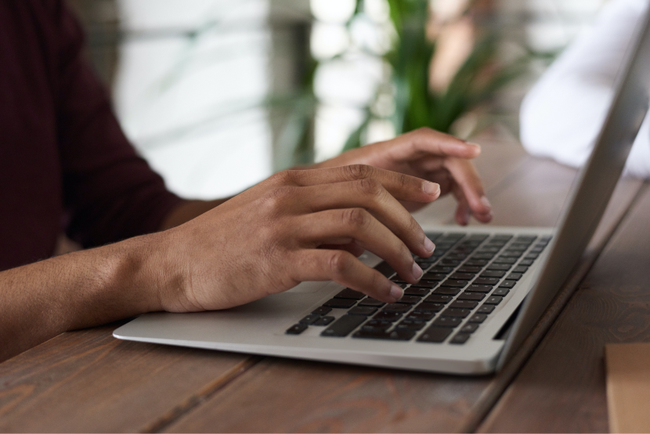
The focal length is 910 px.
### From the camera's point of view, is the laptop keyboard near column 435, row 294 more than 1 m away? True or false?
False

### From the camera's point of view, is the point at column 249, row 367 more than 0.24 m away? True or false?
True

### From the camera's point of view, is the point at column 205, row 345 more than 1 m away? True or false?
False

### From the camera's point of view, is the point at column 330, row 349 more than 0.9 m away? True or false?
False

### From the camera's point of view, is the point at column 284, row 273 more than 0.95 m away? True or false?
False

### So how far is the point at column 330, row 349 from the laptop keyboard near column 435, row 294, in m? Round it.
I'd say 0.12 m.

